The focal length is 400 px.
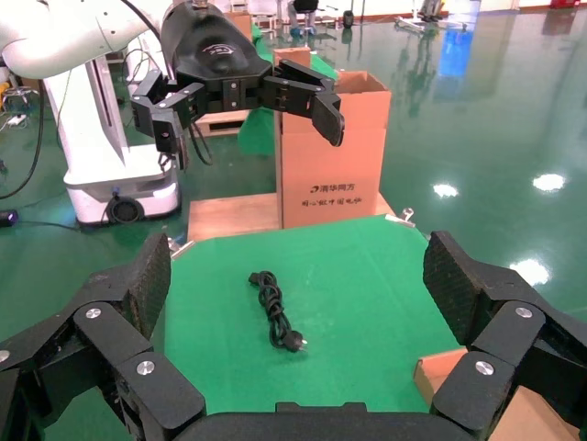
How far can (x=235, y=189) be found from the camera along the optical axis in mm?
2457

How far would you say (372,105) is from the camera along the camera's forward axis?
1.45 meters

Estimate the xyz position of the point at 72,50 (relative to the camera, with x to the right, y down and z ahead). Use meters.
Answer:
(-0.456, -0.350, 0.803)

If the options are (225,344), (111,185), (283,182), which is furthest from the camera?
(111,185)

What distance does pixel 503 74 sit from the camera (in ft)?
12.56

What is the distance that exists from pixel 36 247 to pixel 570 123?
350.7cm

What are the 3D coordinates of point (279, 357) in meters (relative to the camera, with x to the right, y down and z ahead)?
(-0.025, 0.232, 0.673)

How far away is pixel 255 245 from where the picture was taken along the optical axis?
94.3 cm

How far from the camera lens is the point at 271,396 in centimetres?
61.2

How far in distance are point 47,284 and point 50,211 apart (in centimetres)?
71.1

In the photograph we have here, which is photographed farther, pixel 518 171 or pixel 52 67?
pixel 518 171

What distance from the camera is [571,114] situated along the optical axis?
3041 millimetres

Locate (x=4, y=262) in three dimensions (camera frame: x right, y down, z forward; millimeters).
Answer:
(-1459, 210, 1928)

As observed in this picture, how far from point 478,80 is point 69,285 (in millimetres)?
3699

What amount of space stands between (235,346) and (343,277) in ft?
0.90

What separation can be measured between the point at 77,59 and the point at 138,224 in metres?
1.50

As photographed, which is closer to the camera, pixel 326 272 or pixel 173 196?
pixel 326 272

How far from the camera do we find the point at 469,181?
2271 mm

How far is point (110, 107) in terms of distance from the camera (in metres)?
2.05

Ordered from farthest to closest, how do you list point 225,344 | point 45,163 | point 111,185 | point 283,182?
point 45,163 > point 111,185 > point 283,182 > point 225,344

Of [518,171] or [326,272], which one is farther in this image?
[518,171]

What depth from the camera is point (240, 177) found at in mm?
2592

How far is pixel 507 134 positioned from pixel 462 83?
1.16 m
